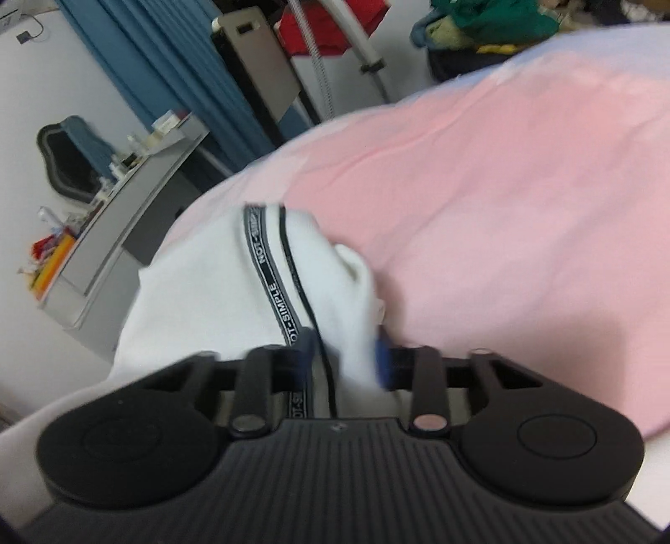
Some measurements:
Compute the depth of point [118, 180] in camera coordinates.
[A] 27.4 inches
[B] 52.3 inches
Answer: B
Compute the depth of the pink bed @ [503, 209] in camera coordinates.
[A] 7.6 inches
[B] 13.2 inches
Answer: A
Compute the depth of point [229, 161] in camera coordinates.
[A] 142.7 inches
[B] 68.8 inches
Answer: B
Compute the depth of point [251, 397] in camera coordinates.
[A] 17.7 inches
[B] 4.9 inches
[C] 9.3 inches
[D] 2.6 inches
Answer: D
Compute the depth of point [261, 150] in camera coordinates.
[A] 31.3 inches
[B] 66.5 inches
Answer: B
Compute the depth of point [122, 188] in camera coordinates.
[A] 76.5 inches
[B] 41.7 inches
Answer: B
